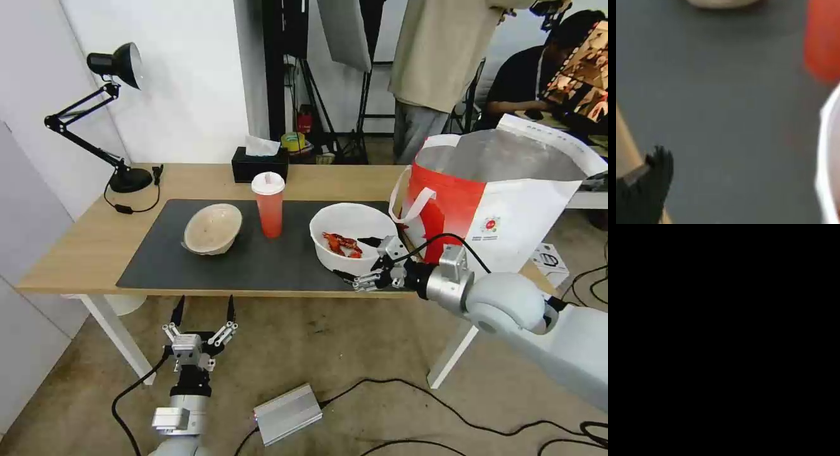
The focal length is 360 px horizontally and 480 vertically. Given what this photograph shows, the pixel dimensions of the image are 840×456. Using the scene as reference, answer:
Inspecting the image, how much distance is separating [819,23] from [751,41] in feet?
0.325

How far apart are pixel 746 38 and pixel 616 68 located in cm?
15.1

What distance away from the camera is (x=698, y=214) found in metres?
0.286

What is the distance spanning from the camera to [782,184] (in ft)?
1.018

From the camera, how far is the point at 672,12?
0.476 meters

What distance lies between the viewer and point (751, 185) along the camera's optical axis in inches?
12.12

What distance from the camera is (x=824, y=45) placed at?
38.6 centimetres

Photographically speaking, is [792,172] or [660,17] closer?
[792,172]

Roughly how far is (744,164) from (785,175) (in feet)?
0.121

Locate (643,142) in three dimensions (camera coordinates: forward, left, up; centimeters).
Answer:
(32.9, 7.1, -2.0)

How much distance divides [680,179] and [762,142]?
8.2 centimetres

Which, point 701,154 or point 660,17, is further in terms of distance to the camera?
point 660,17

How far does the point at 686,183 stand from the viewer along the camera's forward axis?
0.305m

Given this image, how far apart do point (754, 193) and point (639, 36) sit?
20.9 cm

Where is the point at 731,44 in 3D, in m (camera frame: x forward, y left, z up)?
(0.442, -0.005, 0.060)

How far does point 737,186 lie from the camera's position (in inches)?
12.04

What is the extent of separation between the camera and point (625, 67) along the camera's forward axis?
1.297ft

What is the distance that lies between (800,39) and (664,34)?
16.3 centimetres

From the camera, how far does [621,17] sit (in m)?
0.454

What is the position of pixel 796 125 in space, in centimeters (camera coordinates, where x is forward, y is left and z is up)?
(36.1, -6.9, -1.0)
